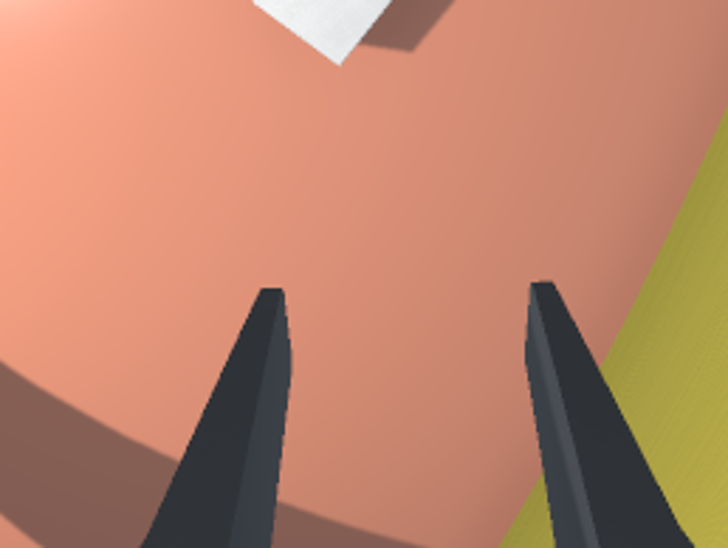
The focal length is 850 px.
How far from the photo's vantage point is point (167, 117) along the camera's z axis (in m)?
0.43

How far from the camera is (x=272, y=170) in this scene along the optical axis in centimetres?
44.8

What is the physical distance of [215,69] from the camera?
1.377 feet

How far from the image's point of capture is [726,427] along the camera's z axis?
0.38 m

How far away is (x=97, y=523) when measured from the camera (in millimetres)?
572

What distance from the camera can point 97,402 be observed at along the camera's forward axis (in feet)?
1.70

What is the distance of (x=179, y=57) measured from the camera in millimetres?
416
